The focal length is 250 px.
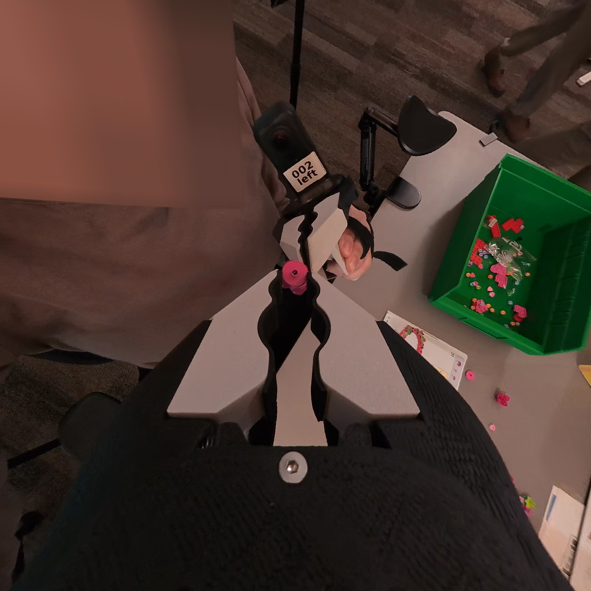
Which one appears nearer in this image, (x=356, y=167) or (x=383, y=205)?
(x=383, y=205)

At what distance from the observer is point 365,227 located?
0.231 meters

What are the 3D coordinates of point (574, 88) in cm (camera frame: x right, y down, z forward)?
(197.7, -146.6, 175.7)

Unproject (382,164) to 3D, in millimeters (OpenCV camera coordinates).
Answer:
(517, -774, 1469)

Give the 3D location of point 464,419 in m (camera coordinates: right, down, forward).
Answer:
(0.043, 0.031, 0.062)

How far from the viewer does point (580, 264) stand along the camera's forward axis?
435mm

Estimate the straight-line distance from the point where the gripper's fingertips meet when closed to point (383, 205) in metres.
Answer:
0.443

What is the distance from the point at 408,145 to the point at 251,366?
532 millimetres

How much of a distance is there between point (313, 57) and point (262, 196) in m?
1.916

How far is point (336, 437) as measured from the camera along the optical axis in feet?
1.330

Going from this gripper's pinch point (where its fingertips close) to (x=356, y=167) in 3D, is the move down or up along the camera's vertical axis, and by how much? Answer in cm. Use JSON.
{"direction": "up", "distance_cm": 75.3}

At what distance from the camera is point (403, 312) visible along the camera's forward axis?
0.471 meters

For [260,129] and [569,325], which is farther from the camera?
[569,325]

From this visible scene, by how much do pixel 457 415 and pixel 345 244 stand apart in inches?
6.44

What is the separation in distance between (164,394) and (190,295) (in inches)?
10.06

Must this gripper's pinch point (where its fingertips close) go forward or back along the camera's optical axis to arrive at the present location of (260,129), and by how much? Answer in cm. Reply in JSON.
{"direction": "forward", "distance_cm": 7.8}

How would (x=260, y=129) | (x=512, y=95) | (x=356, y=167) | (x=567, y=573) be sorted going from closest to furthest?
1. (x=260, y=129)
2. (x=567, y=573)
3. (x=356, y=167)
4. (x=512, y=95)

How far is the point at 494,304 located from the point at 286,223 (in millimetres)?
474

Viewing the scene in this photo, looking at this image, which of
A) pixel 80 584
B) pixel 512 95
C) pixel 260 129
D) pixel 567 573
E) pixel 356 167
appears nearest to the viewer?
pixel 80 584

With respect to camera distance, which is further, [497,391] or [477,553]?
[497,391]

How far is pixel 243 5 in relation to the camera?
5.532 ft

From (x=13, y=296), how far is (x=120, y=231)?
0.309 feet

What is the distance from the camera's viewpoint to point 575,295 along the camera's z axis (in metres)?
0.418

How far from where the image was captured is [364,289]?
0.474 m

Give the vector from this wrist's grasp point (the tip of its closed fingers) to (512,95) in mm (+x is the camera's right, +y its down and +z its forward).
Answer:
(1480, -1354, 1541)

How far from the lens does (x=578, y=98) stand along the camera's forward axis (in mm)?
1739

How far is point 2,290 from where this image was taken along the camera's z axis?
195mm
